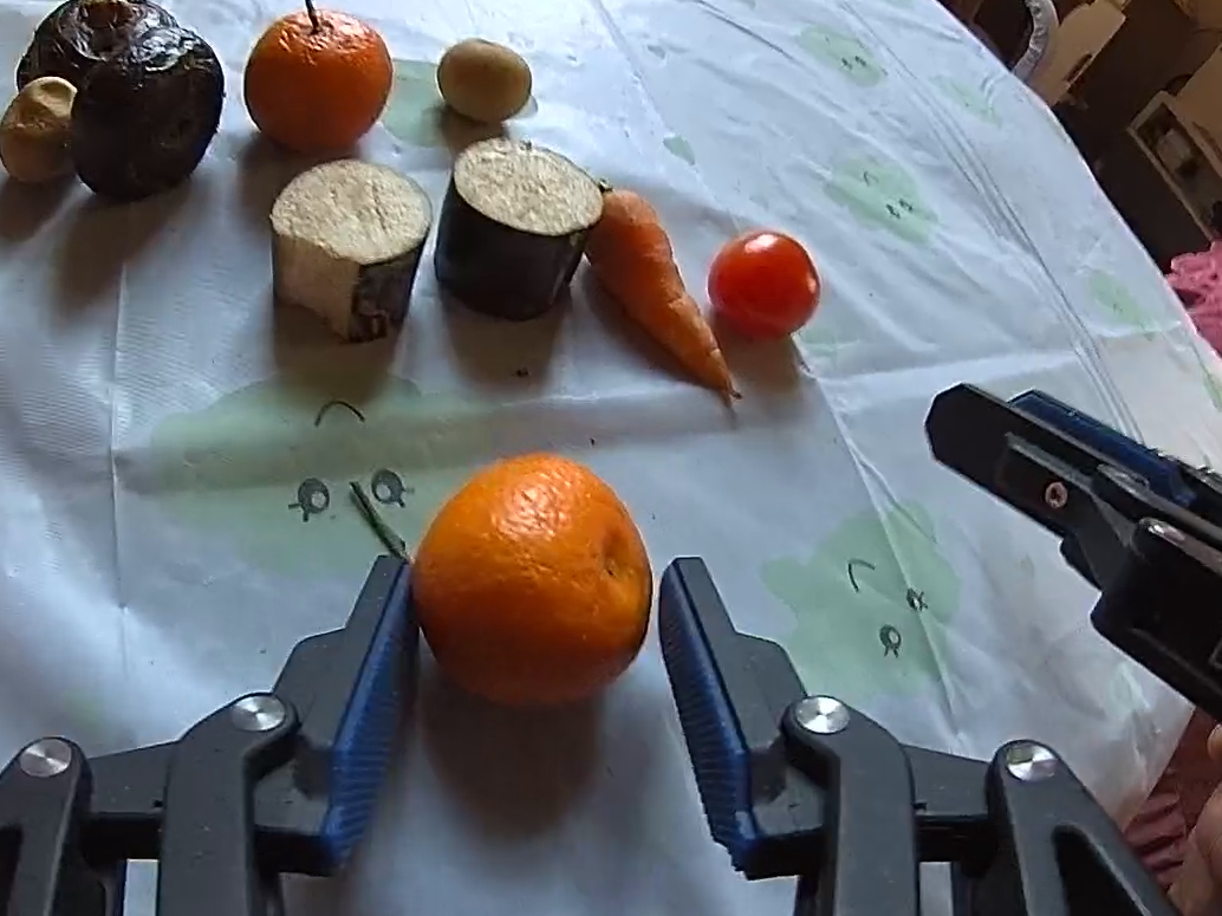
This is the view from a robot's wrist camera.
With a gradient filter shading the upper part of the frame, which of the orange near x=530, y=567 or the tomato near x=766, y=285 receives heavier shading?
the tomato
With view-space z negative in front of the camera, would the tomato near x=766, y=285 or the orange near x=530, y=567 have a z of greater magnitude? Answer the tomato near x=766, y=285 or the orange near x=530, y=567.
the tomato
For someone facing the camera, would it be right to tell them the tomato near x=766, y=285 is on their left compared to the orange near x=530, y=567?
yes
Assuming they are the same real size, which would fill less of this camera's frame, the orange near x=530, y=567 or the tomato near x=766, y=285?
the tomato
